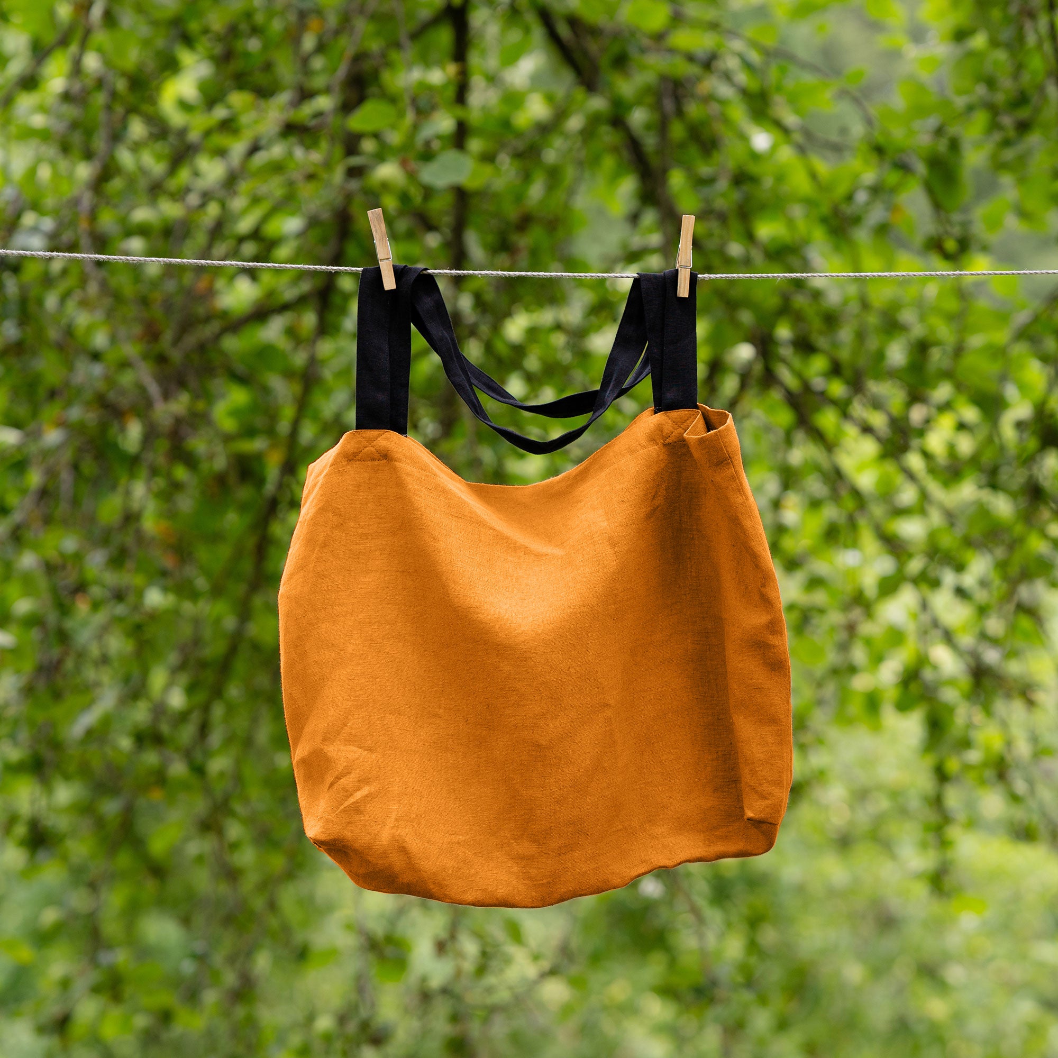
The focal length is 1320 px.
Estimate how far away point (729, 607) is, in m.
1.140
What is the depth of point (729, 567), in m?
1.136
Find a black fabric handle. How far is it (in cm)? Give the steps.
Position in the image: (432, 321)
Edge pixels: (356, 353), (696, 356)
Apparent span = √((696 − 356)² + (356 − 353)²) = 340 px
Real span ≈ 30.0 cm
Depth = focal length × real span ÷ apparent span = 1320 × 30.0 ÷ 340 = 116.5 cm
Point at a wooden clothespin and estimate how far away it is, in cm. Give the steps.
Position in the image: (683, 255)
Edge pixels: (683, 215), (690, 295)
Apparent span = √((690 − 683)² + (295 − 215)²) = 80 px
Real span ≈ 7.1 cm
Depth = focal length × real span ÷ apparent span = 1320 × 7.1 ÷ 80 = 117.2 cm
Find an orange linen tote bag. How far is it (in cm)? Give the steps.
Position in the image: (533, 636)
Edge pixels: (422, 271), (538, 905)
Apparent span = √((538 − 422)² + (905 − 271)²) = 645 px
Real span ≈ 56.3 cm
Depth = focal length × real span ÷ apparent span = 1320 × 56.3 ÷ 645 = 115.2 cm
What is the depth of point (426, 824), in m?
1.113
